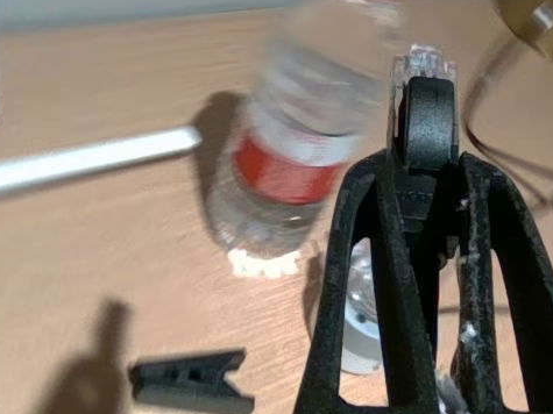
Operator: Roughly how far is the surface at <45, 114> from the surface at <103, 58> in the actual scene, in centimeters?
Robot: Just about 7.1 cm.
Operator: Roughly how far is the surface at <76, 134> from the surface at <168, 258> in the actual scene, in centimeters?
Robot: Just about 10.9 cm.
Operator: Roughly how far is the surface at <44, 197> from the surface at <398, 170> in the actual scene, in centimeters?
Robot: Just about 37.1 cm.
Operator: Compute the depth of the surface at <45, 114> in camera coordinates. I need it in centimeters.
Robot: Looks like 50.1 cm.
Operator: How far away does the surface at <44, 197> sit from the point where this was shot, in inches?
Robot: Estimated at 18.1 in.
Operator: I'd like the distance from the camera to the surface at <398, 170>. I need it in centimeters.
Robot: It's 12.3 cm away.
